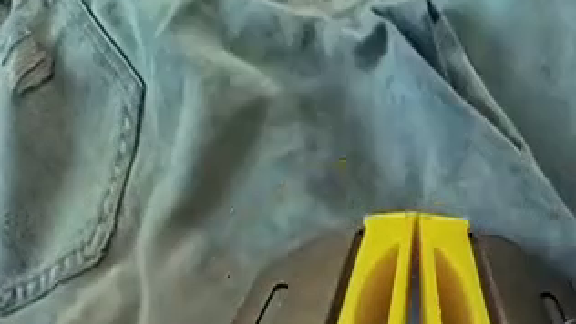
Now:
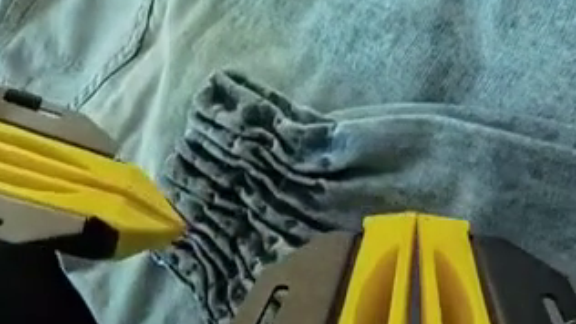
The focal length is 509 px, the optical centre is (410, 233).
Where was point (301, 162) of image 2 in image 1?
out of view
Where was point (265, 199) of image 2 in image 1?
out of view
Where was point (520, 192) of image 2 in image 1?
out of view
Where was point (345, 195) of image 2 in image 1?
out of view
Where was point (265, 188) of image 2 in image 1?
out of view
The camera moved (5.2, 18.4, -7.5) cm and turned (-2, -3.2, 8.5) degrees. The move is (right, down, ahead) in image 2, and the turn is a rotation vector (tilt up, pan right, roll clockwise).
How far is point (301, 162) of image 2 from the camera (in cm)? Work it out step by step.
In image 1: out of view, so can't triangulate
Estimated depth: about 26.2 cm
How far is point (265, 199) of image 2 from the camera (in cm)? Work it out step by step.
In image 1: out of view, so can't triangulate
Estimated depth: about 26.5 cm
